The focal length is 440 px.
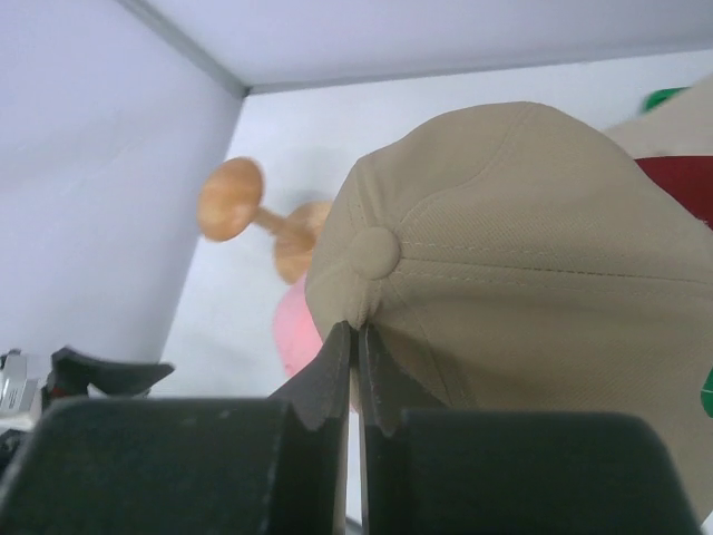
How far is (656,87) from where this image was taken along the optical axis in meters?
0.55

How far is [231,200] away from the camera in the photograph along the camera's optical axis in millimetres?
560

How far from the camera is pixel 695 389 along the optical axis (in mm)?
130

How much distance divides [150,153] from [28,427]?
0.63 meters

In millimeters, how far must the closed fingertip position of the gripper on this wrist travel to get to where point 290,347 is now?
310

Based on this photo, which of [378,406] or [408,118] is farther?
[408,118]

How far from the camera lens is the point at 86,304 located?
832 mm

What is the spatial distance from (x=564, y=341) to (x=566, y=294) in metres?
0.01

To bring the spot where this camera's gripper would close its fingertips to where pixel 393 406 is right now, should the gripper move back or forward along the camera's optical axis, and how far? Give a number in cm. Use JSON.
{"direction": "back", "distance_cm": 7.4}

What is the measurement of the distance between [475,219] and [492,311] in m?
0.03

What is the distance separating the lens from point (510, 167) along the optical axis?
0.14 metres

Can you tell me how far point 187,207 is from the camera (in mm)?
975

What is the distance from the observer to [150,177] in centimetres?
89.1

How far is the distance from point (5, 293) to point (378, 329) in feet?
2.73

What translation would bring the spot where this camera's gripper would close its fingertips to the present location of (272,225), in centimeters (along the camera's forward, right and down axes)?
(50.5, -12.7, -9.0)

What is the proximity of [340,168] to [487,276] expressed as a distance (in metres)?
0.68

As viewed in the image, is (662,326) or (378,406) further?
(662,326)

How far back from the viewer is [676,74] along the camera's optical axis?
546 mm

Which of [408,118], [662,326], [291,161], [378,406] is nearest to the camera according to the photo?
[378,406]

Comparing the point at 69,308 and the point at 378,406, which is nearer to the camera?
the point at 378,406

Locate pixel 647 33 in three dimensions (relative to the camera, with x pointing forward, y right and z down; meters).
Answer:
(0.555, 0.374, -0.309)

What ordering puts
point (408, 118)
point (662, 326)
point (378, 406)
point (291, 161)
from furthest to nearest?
point (291, 161) > point (408, 118) > point (662, 326) > point (378, 406)

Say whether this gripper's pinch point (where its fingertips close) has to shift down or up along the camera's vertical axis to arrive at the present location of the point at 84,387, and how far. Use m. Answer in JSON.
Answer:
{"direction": "down", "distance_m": 0.110}

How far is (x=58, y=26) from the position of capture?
2.326ft

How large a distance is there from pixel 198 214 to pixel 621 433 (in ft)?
2.02

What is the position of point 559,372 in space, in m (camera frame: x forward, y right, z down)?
(0.135, 0.063, 0.031)

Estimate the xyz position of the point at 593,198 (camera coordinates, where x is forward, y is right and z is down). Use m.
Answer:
(0.134, 0.073, -0.023)
